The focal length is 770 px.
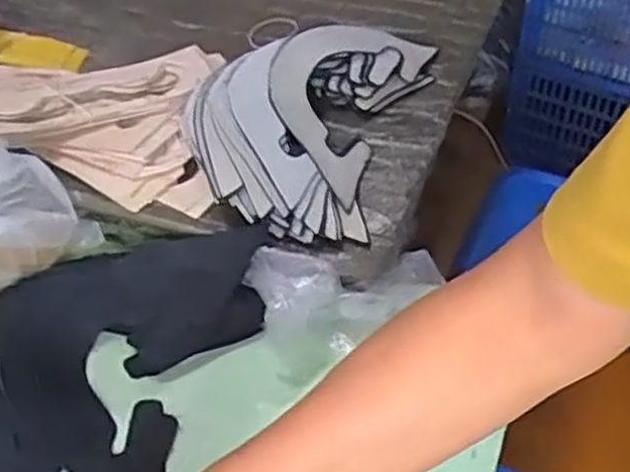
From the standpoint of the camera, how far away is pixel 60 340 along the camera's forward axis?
586mm

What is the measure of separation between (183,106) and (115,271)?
0.575ft

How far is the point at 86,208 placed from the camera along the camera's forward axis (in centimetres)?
65.2

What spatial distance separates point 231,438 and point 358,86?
0.343 m

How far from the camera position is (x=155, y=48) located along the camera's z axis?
844mm

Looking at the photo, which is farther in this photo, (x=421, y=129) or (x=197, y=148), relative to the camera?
(x=421, y=129)

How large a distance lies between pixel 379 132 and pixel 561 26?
96.8cm

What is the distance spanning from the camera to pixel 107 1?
0.892m

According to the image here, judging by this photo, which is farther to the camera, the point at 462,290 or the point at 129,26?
the point at 129,26

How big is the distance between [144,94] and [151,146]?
0.231ft

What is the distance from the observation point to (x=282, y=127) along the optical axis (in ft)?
2.105

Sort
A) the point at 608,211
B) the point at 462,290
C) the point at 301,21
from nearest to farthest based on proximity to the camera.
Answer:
the point at 608,211
the point at 462,290
the point at 301,21

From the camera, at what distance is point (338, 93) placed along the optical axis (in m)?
0.720

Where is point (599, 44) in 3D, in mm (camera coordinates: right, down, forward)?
(569, -383, 1505)

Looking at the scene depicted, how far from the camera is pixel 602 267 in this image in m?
0.308

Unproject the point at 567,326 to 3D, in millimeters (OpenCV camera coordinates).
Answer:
(117, 42, 351)

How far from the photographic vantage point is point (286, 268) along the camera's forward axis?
0.584 meters

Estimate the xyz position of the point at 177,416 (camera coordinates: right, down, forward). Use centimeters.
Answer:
(-9.7, 12.7, 55.2)

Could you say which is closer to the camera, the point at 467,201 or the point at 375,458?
the point at 375,458

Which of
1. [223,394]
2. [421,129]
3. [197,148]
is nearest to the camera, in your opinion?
[223,394]

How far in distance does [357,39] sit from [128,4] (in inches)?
11.55

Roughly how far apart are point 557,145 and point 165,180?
3.864 ft

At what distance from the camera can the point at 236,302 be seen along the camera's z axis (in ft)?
1.950
